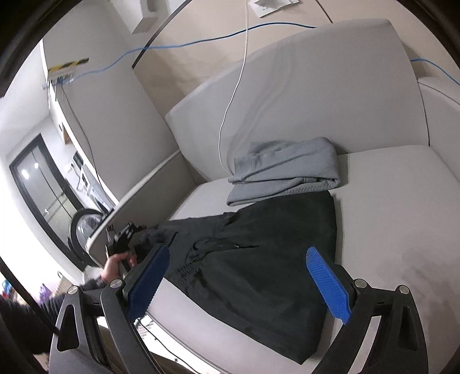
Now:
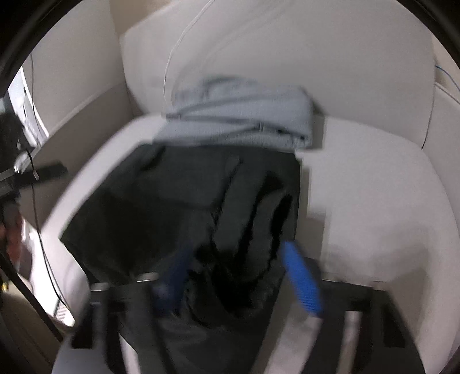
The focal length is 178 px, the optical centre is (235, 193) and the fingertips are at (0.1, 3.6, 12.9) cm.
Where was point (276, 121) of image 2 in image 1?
[313, 172]
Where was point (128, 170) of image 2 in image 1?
[213, 228]
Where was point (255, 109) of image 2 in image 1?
[297, 166]
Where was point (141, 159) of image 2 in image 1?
[224, 218]
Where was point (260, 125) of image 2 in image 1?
[304, 178]
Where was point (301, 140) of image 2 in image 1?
[332, 181]
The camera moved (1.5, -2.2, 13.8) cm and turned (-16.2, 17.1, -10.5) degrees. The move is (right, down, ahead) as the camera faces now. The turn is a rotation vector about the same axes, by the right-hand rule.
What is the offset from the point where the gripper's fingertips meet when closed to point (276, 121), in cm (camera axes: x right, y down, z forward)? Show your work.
Match in image 1: (313, 172)
Lens distortion: too large to triangulate
Depth by eye ≈ 27.5 cm
Right of the camera ≈ 7.0 cm
Down from the camera ≈ -12.1 cm
From the fingertips = (right, down, depth) − fingertips = (7.0, -12.1, 27.5) − (0.1, 3.6, 12.9) = (6.9, -15.7, 14.6) cm
Between the fingers? no
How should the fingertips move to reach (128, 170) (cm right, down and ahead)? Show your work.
Match in image 1: (213, 228)
Lens distortion: too large to triangulate
Depth by eye ≈ 23.2 cm
Right of the camera ≈ -16.2 cm
Down from the camera ≈ -3.5 cm
From the fingertips = (right, down, depth) − fingertips = (-16.2, -3.5, 23.2) − (0.1, 3.6, 12.9) = (-16.3, -7.1, 10.3) cm
Between the fingers? no
